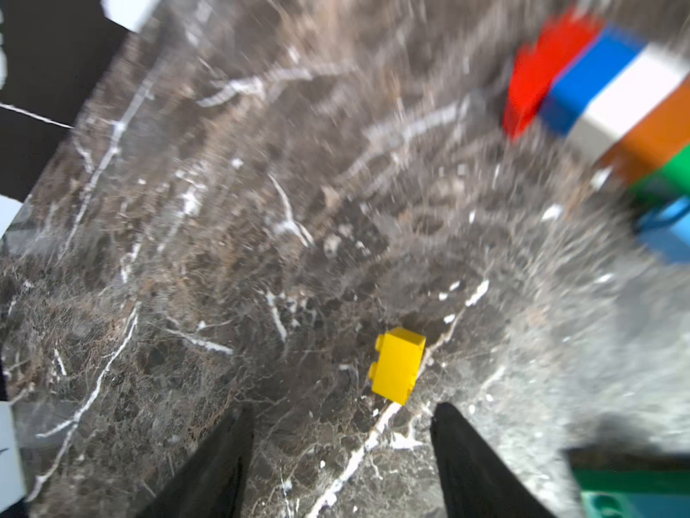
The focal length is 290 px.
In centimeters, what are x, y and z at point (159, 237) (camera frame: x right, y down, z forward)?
(-19.2, -2.1, 29.4)

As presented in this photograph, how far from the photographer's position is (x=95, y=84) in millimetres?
385

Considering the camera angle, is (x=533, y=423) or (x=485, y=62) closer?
(x=533, y=423)

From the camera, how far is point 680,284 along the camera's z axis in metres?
0.14

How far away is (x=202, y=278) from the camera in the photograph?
0.875 feet

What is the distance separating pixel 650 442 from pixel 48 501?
1.808ft

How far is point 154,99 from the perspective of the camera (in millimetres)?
318

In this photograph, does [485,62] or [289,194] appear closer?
[485,62]

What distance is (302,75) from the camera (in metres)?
0.24

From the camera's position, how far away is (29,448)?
35.6 centimetres

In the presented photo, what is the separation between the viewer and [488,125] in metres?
0.18

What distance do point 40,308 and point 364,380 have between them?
1.476 ft

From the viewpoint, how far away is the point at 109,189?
0.34 meters

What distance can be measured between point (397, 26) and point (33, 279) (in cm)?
53.3

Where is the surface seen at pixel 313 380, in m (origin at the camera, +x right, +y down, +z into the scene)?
(-0.024, 0.083, 0.215)

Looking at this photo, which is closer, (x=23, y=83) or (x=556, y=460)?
(x=556, y=460)

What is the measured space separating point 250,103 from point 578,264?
27.3cm

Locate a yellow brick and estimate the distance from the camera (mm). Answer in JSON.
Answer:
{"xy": [396, 365], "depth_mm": 162}
